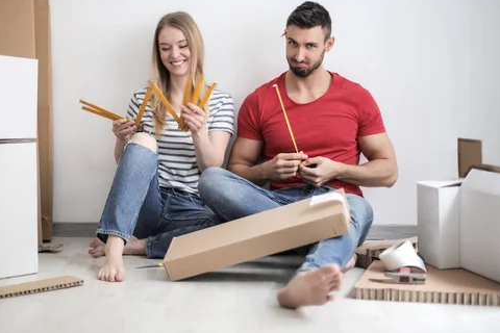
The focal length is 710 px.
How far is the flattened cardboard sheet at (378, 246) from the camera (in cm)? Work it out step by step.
Edge pixels: (355, 261), (417, 239)
Real size ≈ 20.8 cm
Apparent size = √((417 − 355)² + (261 − 239)²) = 66 px
Depth = focal length × real size ÷ apparent size = 710 × 20.8 ÷ 66 = 223.8 cm
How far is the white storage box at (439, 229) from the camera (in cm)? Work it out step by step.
Edge pixels: (440, 180), (440, 268)
Real size ≈ 26.2 cm
Apparent size = 268 − 180 = 88 px
Depth = focal length × real size ÷ apparent size = 710 × 26.2 ÷ 88 = 211.4 cm
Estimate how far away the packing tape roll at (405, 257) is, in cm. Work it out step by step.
Edge pixels: (379, 258), (421, 258)
Real size ≈ 12.0 cm
Apparent size = 421 − 379 = 42 px
Depth = focal length × real size ÷ apparent size = 710 × 12.0 ÷ 42 = 202.9 cm
